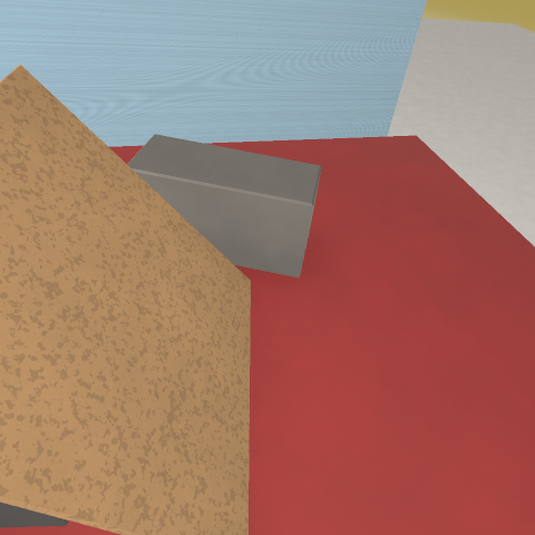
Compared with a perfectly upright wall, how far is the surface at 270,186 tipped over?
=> 90 deg
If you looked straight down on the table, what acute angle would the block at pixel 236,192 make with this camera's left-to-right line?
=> 11 deg
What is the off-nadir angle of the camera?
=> 47 deg
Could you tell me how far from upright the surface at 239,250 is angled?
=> 0 deg
